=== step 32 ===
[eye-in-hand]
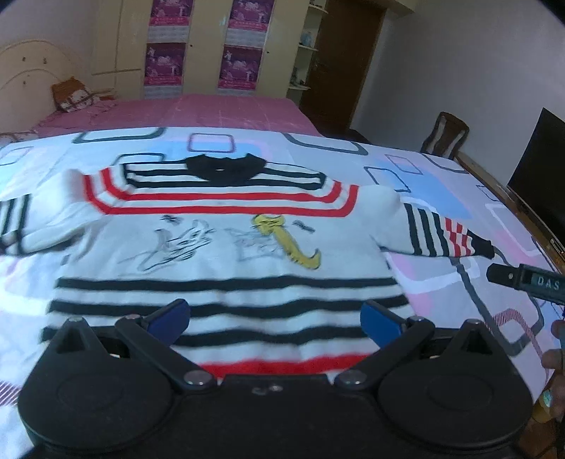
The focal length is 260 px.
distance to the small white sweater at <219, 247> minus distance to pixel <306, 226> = -6.9 cm
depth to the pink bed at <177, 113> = 140.2 cm
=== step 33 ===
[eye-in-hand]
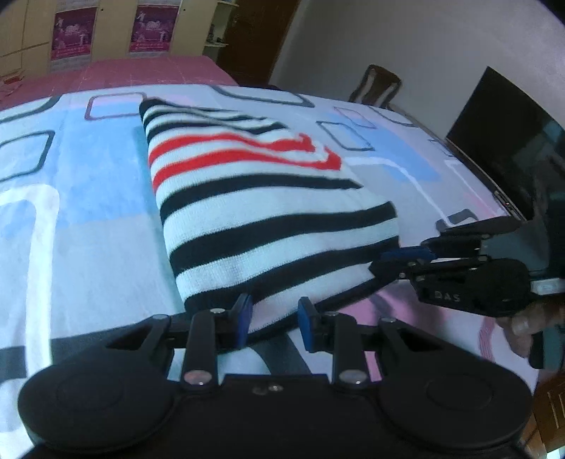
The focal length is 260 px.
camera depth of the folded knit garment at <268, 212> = 20.4 cm
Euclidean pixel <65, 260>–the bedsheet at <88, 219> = 4.7 cm
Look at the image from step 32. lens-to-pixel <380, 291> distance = 32.7 cm
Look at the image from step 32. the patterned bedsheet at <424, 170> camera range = 76.3 cm
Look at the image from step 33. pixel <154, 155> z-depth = 21.5 cm
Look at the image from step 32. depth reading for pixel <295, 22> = 198.2 cm
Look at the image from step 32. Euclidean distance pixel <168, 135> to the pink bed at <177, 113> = 103.0 cm
